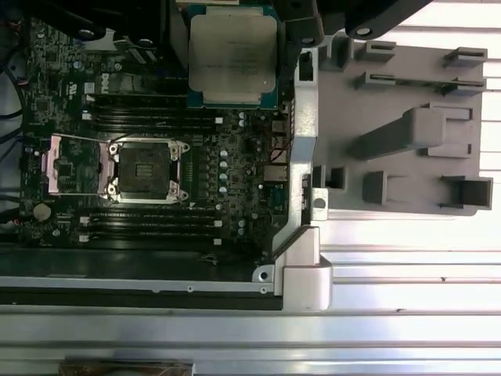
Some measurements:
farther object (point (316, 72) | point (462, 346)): point (462, 346)
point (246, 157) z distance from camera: 36.4 cm
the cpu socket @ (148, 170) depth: 35.8 cm
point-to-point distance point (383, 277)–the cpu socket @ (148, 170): 31.4 cm
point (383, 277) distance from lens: 38.5 cm
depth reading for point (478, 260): 39.0 cm
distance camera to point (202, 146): 36.2 cm
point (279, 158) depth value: 33.9 cm
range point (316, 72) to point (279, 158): 13.3 cm
